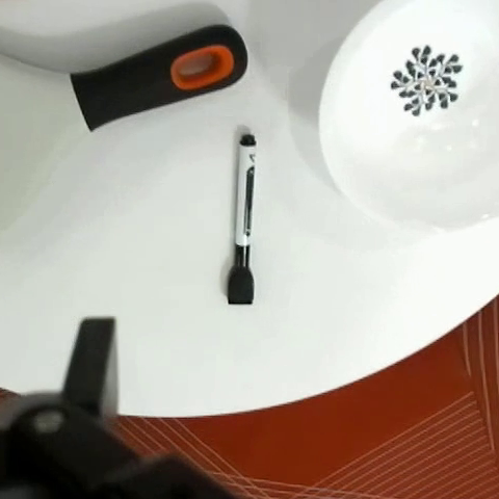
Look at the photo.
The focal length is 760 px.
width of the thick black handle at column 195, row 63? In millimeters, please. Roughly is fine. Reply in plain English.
Probably around 32 mm.
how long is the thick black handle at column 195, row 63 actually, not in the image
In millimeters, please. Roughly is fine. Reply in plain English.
101 mm or so.
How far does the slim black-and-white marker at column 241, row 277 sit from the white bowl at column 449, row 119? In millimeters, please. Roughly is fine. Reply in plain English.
Straight line: 167 mm.
